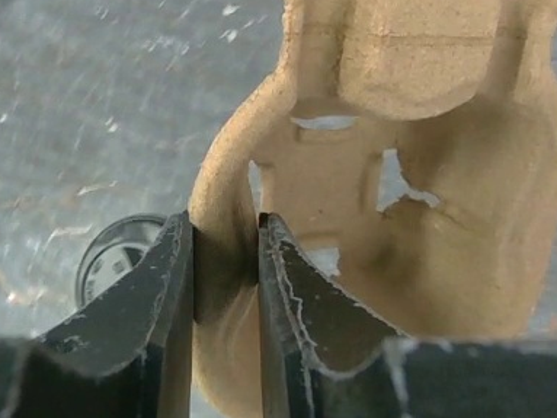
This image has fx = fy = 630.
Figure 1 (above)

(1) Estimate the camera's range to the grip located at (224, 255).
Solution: 5.6 in
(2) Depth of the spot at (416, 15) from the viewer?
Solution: 4.9 in
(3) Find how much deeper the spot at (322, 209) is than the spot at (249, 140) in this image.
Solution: 2.2 in
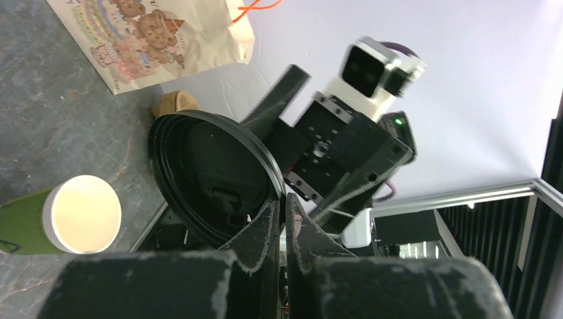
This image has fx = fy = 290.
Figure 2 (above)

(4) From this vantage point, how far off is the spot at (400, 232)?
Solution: 41.8 in
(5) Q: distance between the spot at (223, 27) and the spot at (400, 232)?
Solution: 36.7 in
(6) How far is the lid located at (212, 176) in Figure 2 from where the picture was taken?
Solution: 6.6 in
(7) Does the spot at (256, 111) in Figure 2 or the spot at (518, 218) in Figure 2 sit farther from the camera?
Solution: the spot at (518, 218) in Figure 2
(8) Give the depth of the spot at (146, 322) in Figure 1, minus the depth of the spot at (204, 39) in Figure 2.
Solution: -15.1 in
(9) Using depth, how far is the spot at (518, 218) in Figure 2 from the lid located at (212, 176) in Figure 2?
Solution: 148.8 in
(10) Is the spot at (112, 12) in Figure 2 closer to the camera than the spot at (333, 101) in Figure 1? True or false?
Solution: false
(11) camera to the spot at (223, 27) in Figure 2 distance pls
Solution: 17.7 in
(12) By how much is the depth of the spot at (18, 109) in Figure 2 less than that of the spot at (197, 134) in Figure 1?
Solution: 5.9 in
